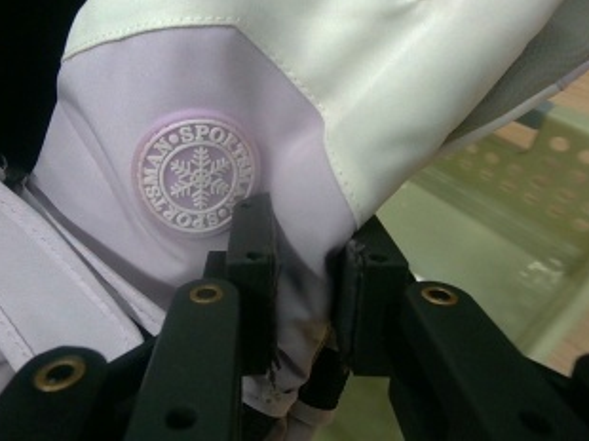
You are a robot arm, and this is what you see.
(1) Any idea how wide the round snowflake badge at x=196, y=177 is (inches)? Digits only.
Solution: 0.9
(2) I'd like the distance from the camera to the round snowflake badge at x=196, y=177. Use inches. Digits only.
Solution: 3.6
